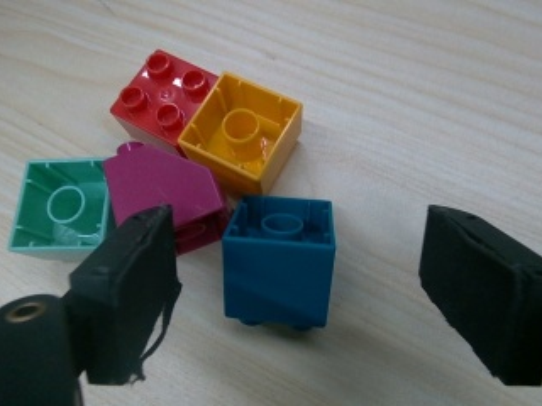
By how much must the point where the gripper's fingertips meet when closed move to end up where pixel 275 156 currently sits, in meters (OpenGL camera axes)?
(-0.006, 0.022, -0.011)

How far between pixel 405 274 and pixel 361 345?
2.9 centimetres

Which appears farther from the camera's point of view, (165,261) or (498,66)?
(498,66)

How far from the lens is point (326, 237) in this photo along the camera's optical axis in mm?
110

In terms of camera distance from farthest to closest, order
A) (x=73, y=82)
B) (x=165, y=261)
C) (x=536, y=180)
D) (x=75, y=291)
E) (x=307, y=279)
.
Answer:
(x=73, y=82)
(x=536, y=180)
(x=307, y=279)
(x=165, y=261)
(x=75, y=291)

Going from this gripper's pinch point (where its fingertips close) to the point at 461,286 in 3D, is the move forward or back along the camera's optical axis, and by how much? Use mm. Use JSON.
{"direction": "back", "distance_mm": 33}

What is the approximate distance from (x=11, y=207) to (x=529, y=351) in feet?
0.56

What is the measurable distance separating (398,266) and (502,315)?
62mm

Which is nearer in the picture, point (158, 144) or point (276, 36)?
point (158, 144)

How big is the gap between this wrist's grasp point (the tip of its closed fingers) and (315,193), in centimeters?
3.0

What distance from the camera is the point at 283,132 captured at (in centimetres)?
12.1

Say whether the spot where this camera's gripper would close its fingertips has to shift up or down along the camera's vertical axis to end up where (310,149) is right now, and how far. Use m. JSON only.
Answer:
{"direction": "up", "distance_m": 0.027}

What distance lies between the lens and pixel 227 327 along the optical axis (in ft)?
0.41

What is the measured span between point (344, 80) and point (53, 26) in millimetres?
141

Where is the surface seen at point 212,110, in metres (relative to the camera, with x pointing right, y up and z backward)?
(-0.021, 0.033, -0.131)

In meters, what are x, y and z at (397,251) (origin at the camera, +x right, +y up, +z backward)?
(0.045, -0.017, -0.131)

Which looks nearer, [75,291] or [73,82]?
[75,291]

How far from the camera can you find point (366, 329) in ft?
0.41

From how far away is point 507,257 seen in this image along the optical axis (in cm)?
6.8

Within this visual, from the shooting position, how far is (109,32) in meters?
0.17

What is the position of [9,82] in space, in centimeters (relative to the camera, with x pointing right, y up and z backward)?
(-11.9, 5.5, -16.5)

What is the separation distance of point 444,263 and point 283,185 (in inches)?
2.72

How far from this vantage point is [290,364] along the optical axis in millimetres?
121

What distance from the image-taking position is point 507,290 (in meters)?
0.07

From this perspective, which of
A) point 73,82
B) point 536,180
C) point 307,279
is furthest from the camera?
point 73,82

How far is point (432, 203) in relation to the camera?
13.5cm
